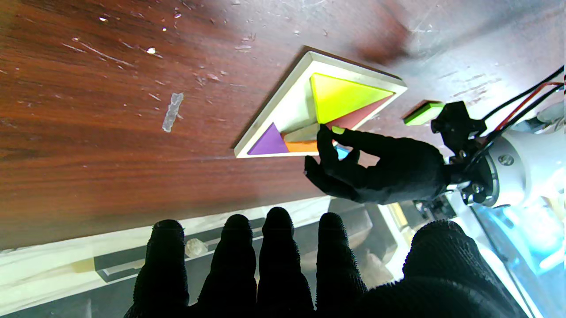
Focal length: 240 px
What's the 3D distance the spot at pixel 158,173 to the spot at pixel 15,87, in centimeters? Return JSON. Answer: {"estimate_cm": 17}
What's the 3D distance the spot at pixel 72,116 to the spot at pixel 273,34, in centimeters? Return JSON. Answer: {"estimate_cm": 16}
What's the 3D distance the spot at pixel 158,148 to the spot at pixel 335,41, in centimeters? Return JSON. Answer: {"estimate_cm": 20}
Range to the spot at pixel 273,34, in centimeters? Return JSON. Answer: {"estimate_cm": 17}
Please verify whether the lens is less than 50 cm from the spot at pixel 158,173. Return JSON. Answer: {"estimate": true}
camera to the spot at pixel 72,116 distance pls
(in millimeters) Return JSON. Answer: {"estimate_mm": 181}
